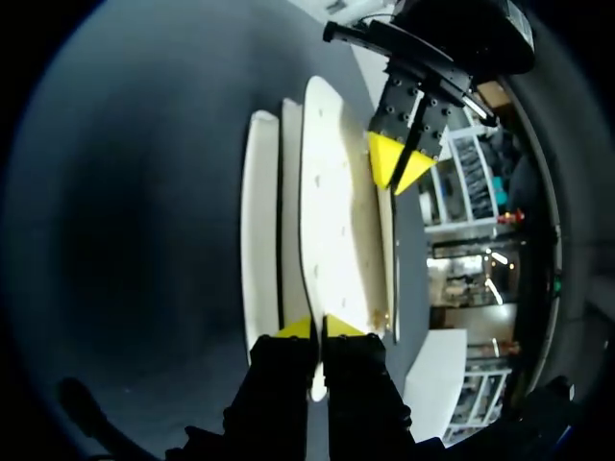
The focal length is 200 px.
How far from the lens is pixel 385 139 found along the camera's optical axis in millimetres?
120

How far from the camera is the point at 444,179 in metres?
2.290

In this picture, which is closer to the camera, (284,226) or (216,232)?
(216,232)

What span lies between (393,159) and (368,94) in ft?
1.324

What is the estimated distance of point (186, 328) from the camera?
8.9 cm

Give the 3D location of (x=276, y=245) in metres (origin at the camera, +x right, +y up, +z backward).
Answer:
(-0.029, -0.004, -0.143)

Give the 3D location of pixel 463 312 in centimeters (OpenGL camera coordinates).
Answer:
(294.2, -147.6, -316.2)

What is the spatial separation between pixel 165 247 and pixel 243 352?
8.2cm

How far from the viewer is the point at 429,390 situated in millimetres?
326

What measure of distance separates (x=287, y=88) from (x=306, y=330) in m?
0.225

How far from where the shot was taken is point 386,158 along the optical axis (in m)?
0.128

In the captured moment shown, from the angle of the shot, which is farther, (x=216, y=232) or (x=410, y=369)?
(x=410, y=369)

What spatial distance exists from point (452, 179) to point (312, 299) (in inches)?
114.21

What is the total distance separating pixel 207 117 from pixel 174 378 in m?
0.168

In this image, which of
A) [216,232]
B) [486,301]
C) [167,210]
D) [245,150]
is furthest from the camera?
[486,301]

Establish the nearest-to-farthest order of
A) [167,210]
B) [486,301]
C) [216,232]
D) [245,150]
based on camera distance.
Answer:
[167,210]
[216,232]
[245,150]
[486,301]

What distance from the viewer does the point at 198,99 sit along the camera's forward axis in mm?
102

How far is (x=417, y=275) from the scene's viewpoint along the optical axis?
478 millimetres

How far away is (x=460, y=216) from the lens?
6.911 feet

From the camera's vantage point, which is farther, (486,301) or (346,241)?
(486,301)

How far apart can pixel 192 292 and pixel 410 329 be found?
1.498 ft

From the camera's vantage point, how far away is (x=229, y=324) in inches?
4.34

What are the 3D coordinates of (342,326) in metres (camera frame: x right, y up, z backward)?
(0.012, -0.043, -0.096)
